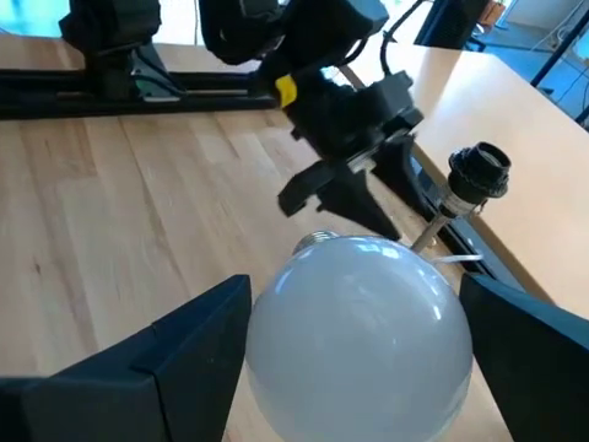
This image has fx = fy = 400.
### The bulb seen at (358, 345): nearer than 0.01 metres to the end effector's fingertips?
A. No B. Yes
A.

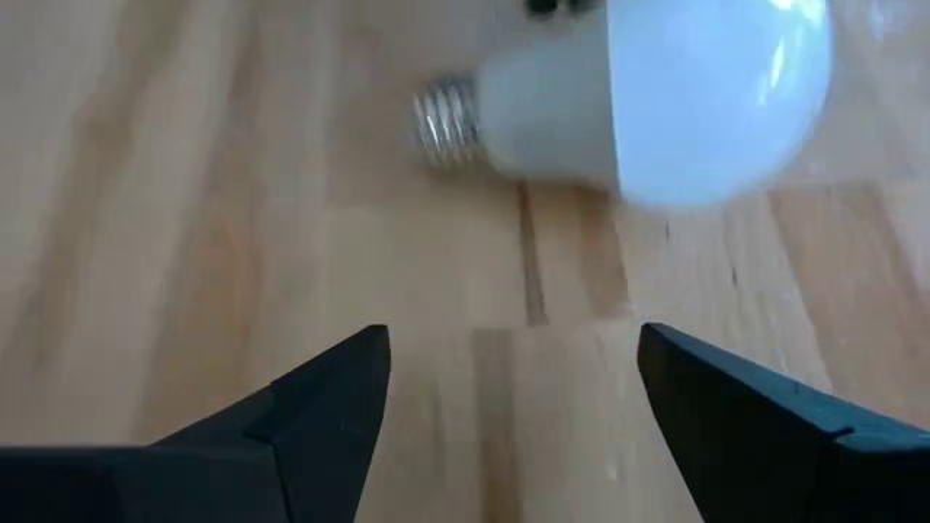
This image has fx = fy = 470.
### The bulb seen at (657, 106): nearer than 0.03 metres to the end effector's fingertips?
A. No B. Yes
A.

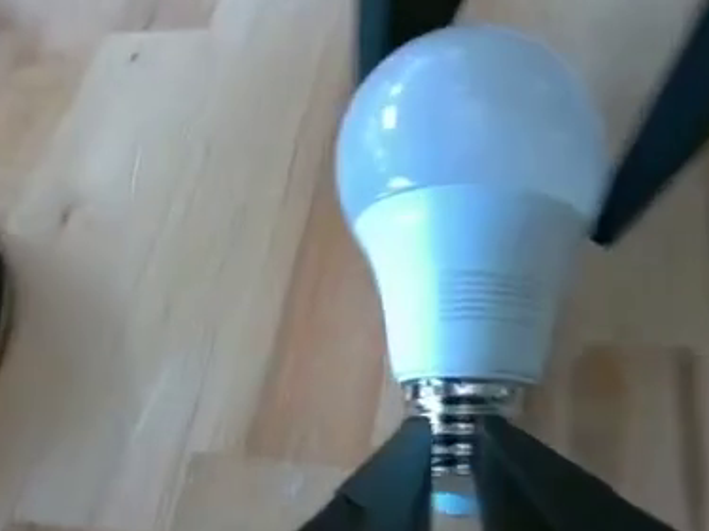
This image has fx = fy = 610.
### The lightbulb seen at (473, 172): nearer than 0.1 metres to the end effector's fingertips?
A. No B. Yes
B.

